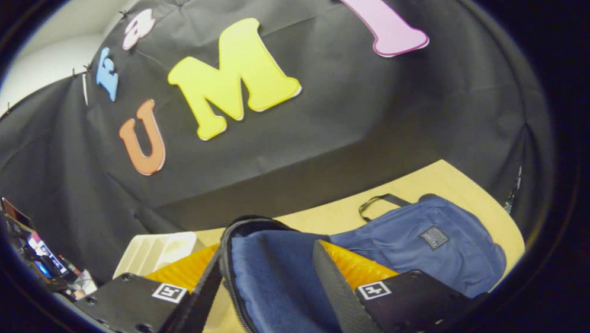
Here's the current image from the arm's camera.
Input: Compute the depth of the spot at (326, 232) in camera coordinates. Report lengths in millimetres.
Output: The camera is 455 millimetres from the spot at (326, 232).
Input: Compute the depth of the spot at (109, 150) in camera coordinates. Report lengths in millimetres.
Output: The camera is 601 millimetres from the spot at (109, 150).
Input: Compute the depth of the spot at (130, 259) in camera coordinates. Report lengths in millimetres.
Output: The camera is 323 millimetres from the spot at (130, 259).
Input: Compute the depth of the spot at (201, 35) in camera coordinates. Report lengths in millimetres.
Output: The camera is 395 millimetres from the spot at (201, 35).
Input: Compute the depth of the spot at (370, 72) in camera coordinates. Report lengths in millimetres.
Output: The camera is 376 millimetres from the spot at (370, 72).
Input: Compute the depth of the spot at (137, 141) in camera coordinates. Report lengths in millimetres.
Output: The camera is 570 millimetres from the spot at (137, 141).
